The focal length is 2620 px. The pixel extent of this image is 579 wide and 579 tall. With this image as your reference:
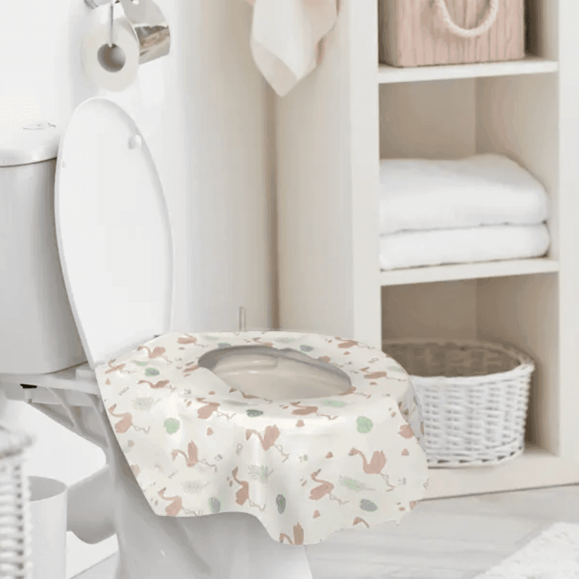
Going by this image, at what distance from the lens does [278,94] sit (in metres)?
4.95

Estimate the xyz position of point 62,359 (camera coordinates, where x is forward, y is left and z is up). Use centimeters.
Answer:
(370, 32, -10)

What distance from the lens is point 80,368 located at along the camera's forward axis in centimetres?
369

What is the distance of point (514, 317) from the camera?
17.2ft

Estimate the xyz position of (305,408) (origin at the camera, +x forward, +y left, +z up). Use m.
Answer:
(3.48, -0.02, -0.16)

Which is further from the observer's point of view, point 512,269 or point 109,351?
point 512,269

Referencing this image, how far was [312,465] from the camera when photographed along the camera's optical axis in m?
3.39

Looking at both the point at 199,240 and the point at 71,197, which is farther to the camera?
the point at 199,240

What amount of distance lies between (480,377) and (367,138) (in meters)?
0.51

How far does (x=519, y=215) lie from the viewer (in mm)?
4797

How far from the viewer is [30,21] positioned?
381 cm

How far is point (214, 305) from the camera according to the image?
4894mm

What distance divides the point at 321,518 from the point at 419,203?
137cm

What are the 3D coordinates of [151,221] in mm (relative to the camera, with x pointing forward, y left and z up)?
(4028, 212, 104)

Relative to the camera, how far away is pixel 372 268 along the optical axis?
462 centimetres

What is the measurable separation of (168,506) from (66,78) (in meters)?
0.83

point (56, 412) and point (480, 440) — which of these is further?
point (480, 440)

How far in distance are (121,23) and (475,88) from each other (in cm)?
154

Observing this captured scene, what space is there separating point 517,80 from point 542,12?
0.25 meters

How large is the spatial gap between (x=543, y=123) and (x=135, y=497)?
1.47 meters

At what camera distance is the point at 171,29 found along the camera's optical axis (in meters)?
4.58
